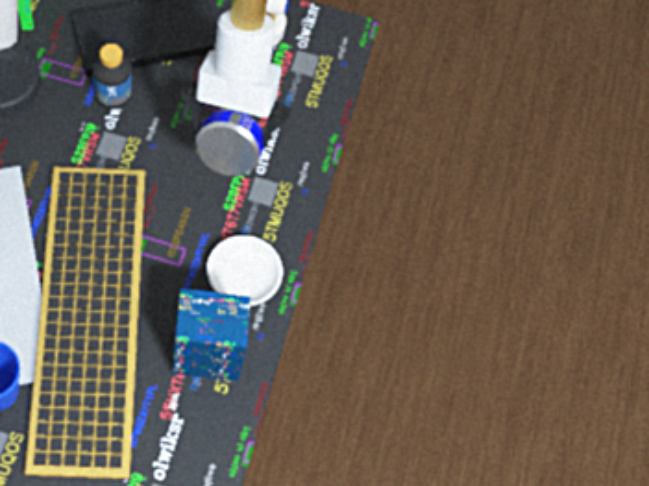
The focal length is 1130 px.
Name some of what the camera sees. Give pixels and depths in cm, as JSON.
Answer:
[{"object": "bowl", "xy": [244, 268], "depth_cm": 155.8}]

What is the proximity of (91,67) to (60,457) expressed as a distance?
57.8 cm

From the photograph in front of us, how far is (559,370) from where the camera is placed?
7.984ft

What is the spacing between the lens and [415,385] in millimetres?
2373

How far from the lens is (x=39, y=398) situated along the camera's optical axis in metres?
1.43

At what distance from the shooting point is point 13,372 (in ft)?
4.67

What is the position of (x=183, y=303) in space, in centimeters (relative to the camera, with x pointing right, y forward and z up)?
(-17.2, 138.1, -7.5)

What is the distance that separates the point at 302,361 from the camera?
235.8 centimetres

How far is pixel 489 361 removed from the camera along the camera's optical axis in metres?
2.42

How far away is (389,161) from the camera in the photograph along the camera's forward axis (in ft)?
8.47

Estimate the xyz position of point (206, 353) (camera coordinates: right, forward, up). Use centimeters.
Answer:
(-14.7, 140.1, -13.7)

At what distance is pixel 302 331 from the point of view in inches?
93.87
